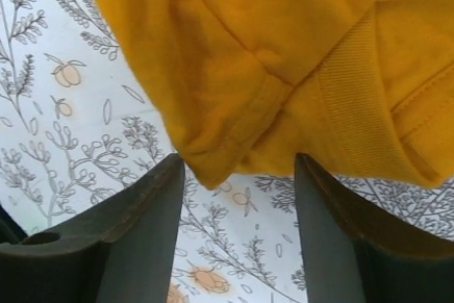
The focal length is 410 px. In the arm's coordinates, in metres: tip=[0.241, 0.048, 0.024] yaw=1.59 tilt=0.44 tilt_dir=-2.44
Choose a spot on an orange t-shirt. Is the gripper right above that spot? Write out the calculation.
Orange t-shirt: pixel (361, 8)
Spot straight below the gripper: (237, 157)
Offset right in the picture ≈ 0.036 m
Offset up in the picture ≈ 0.058 m
Picture right, in the arm's axes = (cos(yaw), sin(yaw)) = (cos(1.59), sin(1.59)) = (-0.019, 1.000)
Picture up, in the arm's axes = (-sin(yaw), cos(yaw)) = (-1.000, -0.019)
Move = offset right * picture right + offset up * picture up = 0.036 * (-0.019, 1.000) + 0.058 * (-1.000, -0.019) = (-0.059, 0.035) m
New position = tip + move = (0.241, 0.048) + (-0.059, 0.035) = (0.182, 0.083) m
Length of the move = sqrt((-0.059)^2 + 0.035^2) = 0.069 m
Lined up (within 0.02 m)? 0.069 >= 0.02, so no
